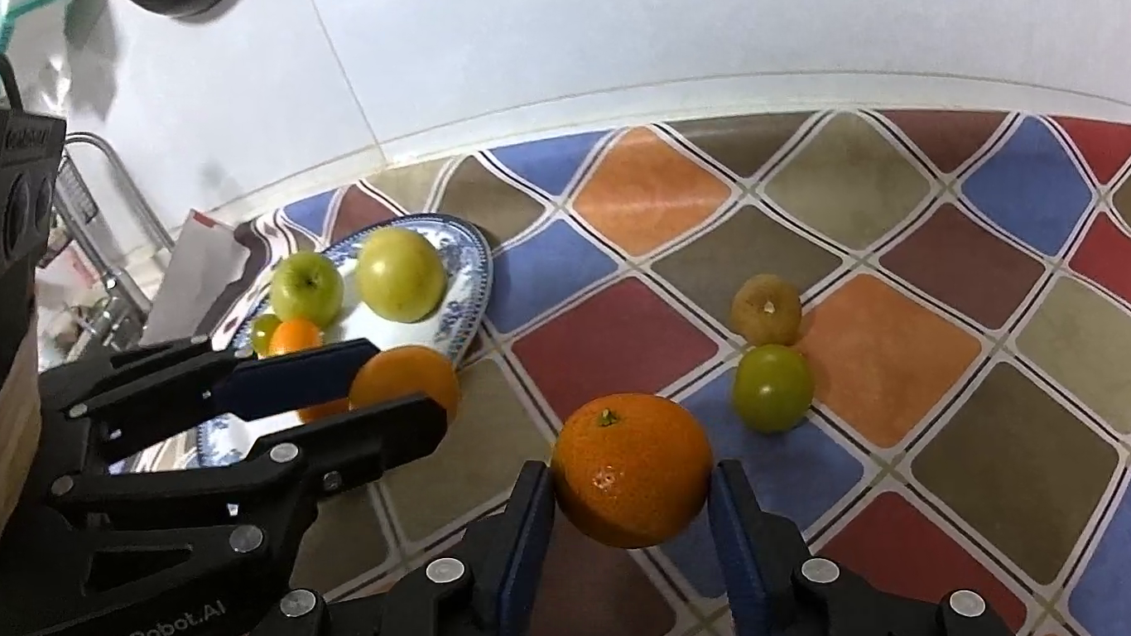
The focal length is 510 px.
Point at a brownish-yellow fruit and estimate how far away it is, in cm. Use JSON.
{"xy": [768, 310], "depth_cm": 18.2}
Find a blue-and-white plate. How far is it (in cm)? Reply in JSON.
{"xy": [225, 437], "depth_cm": 22.2}
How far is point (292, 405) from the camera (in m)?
0.13
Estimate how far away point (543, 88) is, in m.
0.28
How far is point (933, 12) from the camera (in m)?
0.19
